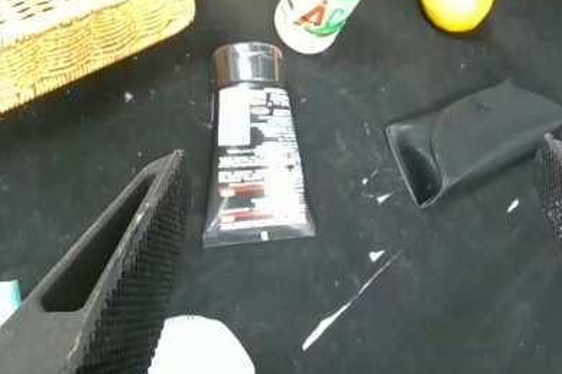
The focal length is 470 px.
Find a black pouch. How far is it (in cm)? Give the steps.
Pixel: (454, 143)
Opposite edges: (462, 100), (497, 169)
Size in pixels = sqrt((497 - 462)^2 + (169 - 100)^2) = 77 px
Actual size: about 6.4 cm
Depth = focal length * actual size / size in pixels = 470 * 6.4 / 77 = 39.1 cm
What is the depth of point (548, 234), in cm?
40.5
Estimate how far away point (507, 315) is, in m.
0.360
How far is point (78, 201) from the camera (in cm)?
27.5
